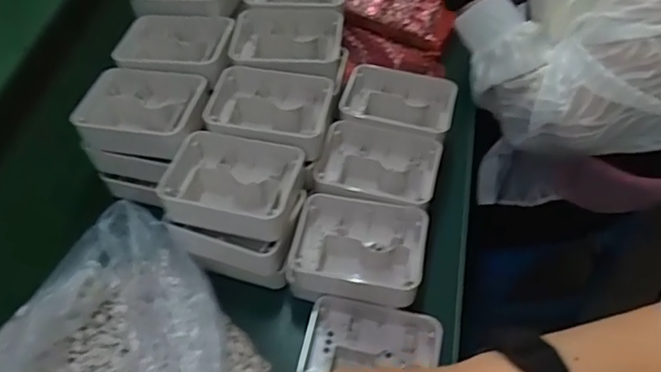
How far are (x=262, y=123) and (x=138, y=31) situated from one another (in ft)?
0.66

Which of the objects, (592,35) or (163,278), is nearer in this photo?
(163,278)

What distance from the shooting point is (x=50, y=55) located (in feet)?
3.64

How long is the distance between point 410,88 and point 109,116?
360 millimetres

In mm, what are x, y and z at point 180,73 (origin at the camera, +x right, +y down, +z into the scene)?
(-170, -127, 610)

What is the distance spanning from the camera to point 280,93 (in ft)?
2.13

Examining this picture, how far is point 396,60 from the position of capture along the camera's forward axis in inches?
30.18

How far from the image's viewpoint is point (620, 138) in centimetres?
66.8

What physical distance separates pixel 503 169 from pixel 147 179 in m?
0.54

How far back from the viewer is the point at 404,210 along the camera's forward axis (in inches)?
22.54

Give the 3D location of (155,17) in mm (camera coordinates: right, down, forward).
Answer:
(-217, -209, 670)

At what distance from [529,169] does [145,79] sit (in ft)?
1.88

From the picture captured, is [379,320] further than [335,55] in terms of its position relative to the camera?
No

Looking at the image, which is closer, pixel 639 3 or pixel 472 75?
pixel 639 3

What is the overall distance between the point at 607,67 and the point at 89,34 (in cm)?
100.5

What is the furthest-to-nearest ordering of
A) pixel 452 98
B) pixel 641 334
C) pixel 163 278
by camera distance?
pixel 452 98 → pixel 163 278 → pixel 641 334

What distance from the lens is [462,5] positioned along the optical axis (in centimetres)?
71.8

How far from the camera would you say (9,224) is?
1.17 meters

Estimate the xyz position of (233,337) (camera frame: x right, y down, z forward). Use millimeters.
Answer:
(-96, 149, 527)

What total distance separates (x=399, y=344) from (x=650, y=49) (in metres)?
0.40

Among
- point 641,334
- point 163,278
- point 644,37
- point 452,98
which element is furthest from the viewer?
point 452,98

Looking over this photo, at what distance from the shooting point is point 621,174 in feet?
2.61

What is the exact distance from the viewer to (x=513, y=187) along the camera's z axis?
2.864 feet
